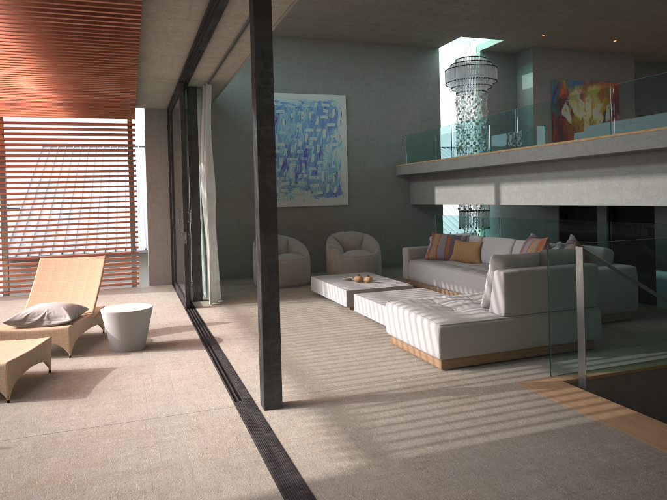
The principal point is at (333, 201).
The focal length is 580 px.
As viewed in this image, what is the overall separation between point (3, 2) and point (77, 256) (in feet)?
20.1

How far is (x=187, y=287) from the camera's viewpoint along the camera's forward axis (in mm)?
7375

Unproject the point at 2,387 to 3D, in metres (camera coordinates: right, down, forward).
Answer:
(-2.34, 1.31, 4.06)

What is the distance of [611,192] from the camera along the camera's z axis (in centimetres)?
654

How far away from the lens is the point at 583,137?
22.4ft

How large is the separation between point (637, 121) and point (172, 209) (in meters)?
6.65

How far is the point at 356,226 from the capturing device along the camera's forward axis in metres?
10.9

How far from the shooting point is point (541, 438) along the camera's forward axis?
3.21 metres

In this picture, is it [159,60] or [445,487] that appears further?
[159,60]

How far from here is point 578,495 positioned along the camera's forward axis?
2601 mm

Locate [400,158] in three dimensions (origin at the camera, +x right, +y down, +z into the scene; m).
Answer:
(1.30, -0.84, 11.17)

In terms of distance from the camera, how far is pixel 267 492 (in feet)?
8.98

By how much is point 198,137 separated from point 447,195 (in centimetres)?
430

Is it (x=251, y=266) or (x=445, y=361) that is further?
(x=251, y=266)

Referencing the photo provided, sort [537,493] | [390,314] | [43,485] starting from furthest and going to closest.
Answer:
1. [390,314]
2. [43,485]
3. [537,493]

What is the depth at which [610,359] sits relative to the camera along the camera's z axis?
447 cm

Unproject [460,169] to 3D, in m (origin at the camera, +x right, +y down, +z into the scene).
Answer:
(2.04, -0.52, 9.26)

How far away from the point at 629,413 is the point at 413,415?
1323 mm

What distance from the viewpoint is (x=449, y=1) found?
8727 mm

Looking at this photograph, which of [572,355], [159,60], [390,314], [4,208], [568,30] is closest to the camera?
[572,355]

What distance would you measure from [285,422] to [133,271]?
680 cm

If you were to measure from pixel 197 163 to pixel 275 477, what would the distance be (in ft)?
18.4
